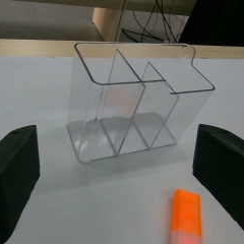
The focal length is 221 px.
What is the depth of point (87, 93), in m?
0.175
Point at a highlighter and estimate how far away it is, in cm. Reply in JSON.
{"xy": [188, 213], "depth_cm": 19.5}
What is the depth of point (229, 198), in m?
0.082
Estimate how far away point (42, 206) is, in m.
0.192
